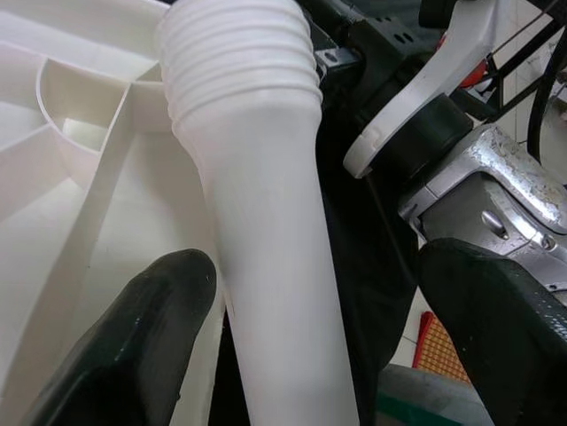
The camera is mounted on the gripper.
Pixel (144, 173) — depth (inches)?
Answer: 6.4 in
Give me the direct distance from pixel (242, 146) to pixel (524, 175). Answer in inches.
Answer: 4.3 in
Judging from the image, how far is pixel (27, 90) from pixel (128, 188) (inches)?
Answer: 2.2 in
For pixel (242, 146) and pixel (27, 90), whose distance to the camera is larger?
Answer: Pixel (27, 90)
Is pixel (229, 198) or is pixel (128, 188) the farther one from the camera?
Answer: Pixel (128, 188)
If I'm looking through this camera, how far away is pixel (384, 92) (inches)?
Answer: 5.9 in
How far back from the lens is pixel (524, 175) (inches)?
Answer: 5.4 in
